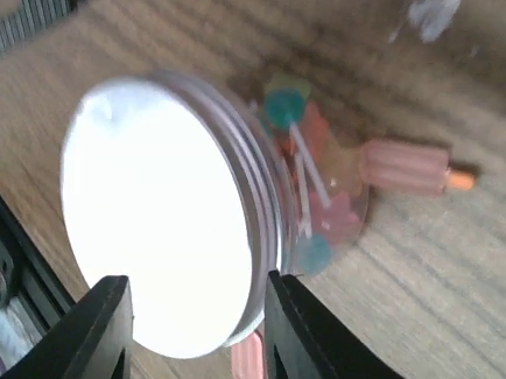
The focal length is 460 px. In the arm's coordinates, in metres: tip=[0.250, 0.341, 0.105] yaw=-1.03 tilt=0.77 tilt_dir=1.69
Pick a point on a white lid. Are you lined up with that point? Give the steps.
White lid: pixel (154, 212)
Where the gripper would land, going straight down: (247, 273)
Error right in the picture: about -0.031 m
Error up in the picture: about 0.009 m
Picture right, in the arm's axes = (cos(yaw), sin(yaw)) = (cos(-1.03), sin(-1.03)) = (0.515, -0.857)
Picture up, in the arm's axes = (-sin(yaw), cos(yaw)) = (0.857, 0.515)
Move = error right * picture right + error up * picture up = -0.031 * (0.515, -0.857) + 0.009 * (0.857, 0.515) = (-0.008, 0.031) m
New position = tip + move = (0.250, 0.341) + (-0.008, 0.031) = (0.242, 0.372) m
Distance to move = sqrt((-0.008)^2 + 0.031^2) = 0.032 m
Lined up (within 0.02 m)? 0.032 >= 0.02, so no
